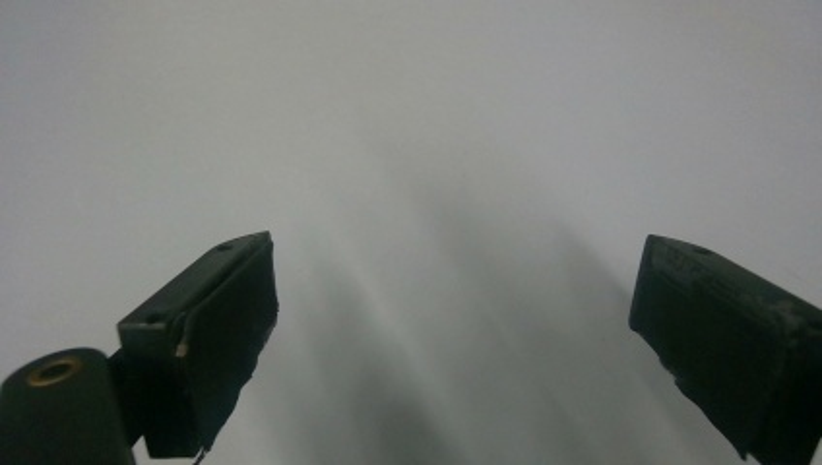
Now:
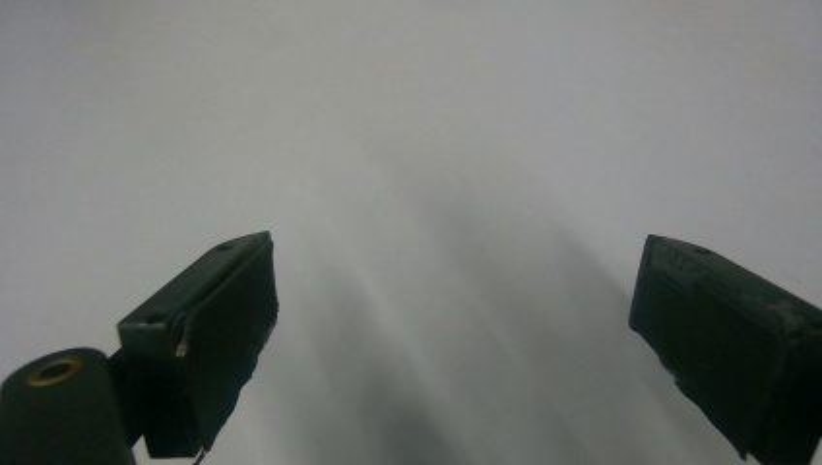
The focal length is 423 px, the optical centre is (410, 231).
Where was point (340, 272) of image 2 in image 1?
[337, 269]
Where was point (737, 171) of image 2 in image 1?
[740, 168]
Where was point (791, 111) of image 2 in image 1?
[796, 107]
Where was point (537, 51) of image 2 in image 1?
[538, 46]
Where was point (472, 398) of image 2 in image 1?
[469, 397]
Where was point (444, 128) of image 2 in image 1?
[443, 124]
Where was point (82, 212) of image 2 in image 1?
[77, 208]
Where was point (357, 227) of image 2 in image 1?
[355, 224]
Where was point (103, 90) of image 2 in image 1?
[99, 85]
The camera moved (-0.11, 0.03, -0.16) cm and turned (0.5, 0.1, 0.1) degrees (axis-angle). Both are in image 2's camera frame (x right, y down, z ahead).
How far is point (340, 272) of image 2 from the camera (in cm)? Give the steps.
Match in image 1: (337, 269)
Lens distortion: small
With the camera's turn undone = (337, 269) rotated by (-0.5, -0.1, -0.1) degrees = (336, 273)
Shift in x = 336 − 340 = -4 px, too small to triangulate
Depth by eye ≈ 14.9 cm
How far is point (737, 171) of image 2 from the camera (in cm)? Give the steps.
Match in image 1: (740, 168)
Lens distortion: small
With the camera's turn undone = (740, 168) rotated by (-0.5, -0.1, -0.1) degrees = (738, 171)
Shift in x = 738 − 737 = 1 px, too small to triangulate
Depth by eye ≈ 16.9 cm
